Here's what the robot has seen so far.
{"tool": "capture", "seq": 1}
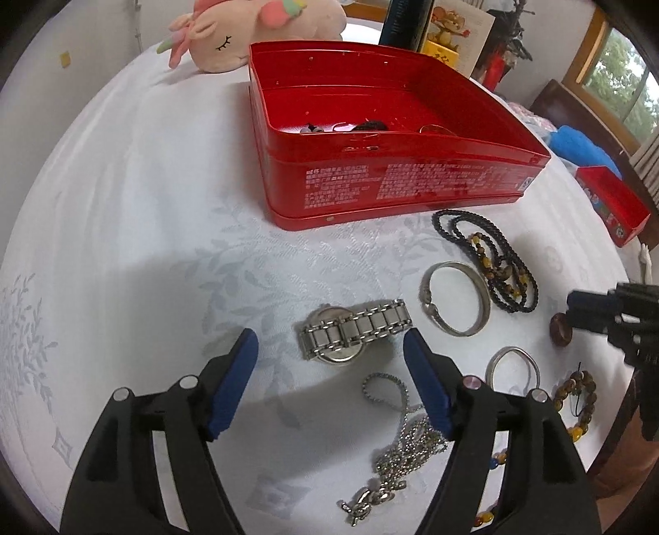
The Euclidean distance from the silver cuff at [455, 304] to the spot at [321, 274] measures 0.084 m.
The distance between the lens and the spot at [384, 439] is 0.103 m.
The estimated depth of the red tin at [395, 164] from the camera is 0.123 m.
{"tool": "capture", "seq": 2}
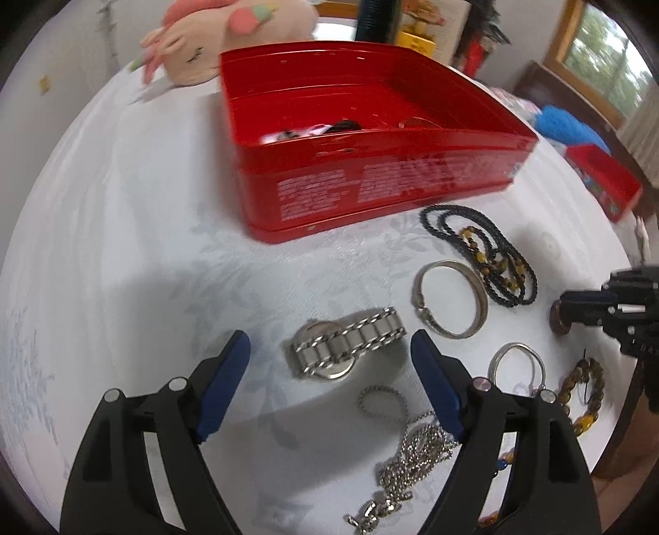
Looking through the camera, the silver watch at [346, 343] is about 0.113 m away.
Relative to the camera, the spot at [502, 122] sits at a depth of 0.176 m.
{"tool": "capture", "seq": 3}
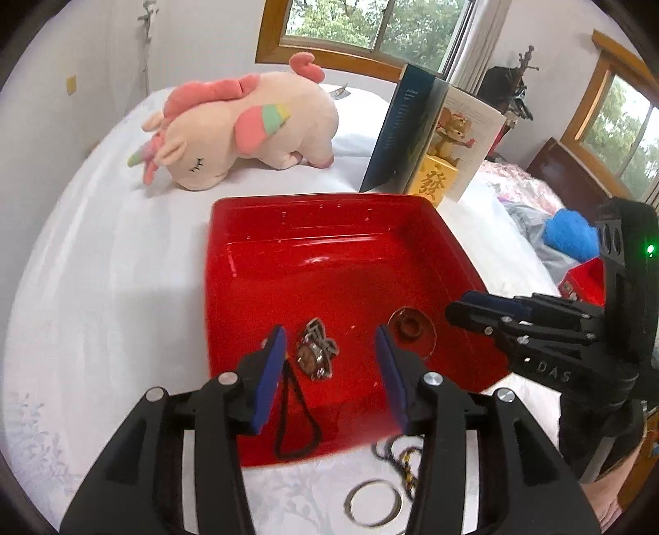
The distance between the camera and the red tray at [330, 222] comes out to 0.292 m.
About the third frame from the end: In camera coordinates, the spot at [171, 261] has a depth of 0.132 m.
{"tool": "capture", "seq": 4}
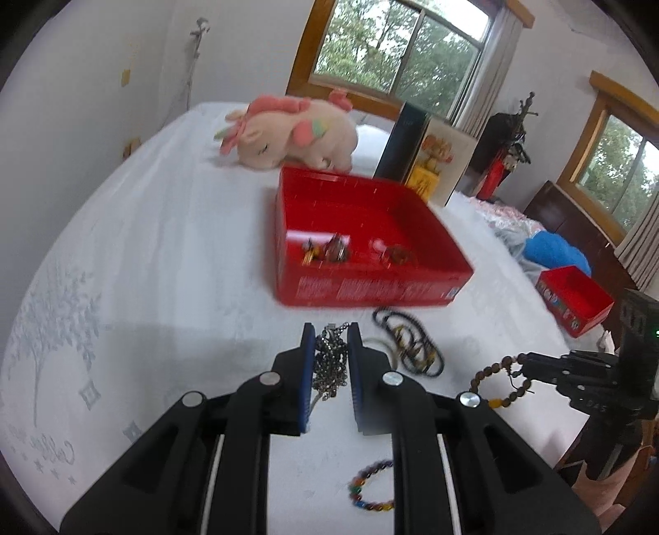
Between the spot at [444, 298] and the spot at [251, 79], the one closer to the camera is the spot at [444, 298].
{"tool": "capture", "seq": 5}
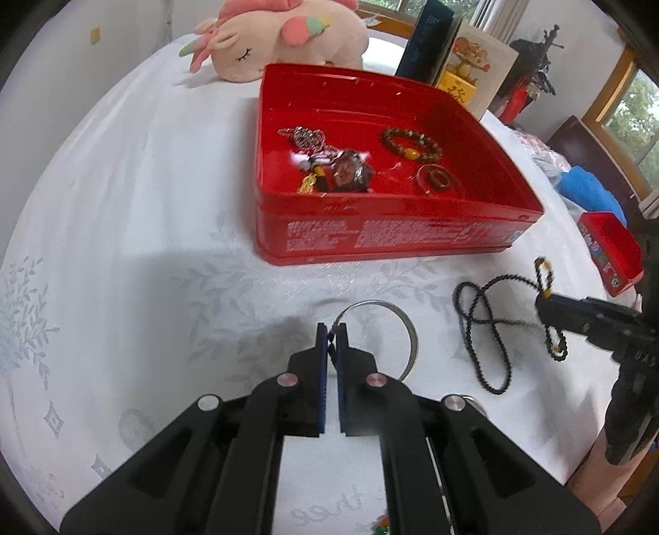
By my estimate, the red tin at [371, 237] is 0.157 m from the camera.
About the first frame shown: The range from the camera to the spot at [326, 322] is 0.123 m.
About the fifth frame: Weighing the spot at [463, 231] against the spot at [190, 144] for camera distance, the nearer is the spot at [463, 231].
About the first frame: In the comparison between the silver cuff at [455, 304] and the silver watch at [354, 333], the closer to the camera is the silver watch.
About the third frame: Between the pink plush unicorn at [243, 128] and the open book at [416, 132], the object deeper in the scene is the open book.
